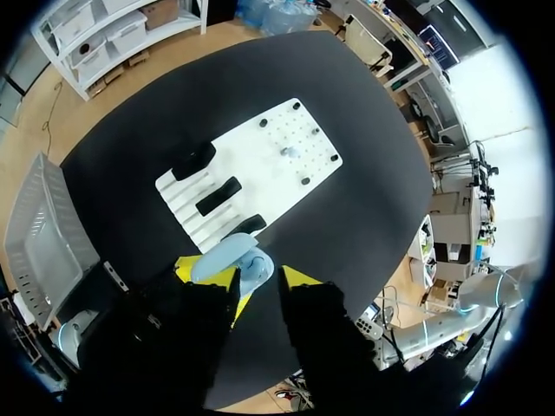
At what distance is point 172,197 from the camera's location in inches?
9.58

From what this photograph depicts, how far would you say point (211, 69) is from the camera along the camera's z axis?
10.86 inches

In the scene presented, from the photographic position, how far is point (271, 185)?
0.286m

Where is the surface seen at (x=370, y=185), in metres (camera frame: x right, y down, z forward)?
(0.229, -0.037, 0.355)

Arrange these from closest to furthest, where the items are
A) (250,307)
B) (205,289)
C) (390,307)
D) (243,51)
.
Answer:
(205,289), (250,307), (243,51), (390,307)

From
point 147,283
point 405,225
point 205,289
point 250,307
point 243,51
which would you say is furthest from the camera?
point 405,225

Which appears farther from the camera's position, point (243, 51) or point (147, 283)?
point (243, 51)

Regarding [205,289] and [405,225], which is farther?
[405,225]

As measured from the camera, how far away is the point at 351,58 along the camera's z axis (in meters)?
0.392

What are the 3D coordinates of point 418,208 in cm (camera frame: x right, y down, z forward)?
(46.0, 1.9, 41.4)

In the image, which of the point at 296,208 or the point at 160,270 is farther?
the point at 296,208

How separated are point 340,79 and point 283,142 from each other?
0.273m

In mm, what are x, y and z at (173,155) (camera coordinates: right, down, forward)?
(-145, -73, 253)

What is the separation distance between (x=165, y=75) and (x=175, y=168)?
213 millimetres

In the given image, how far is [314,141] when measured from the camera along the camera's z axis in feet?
1.029

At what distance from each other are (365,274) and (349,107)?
15.13 inches

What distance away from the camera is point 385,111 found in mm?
402

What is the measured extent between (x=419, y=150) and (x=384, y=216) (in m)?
0.332

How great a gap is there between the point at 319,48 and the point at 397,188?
433 millimetres

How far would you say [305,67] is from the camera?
334mm

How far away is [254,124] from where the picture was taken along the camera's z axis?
28.5 cm

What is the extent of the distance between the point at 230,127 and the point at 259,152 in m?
0.065

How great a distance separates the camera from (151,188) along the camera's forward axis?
24.1 centimetres
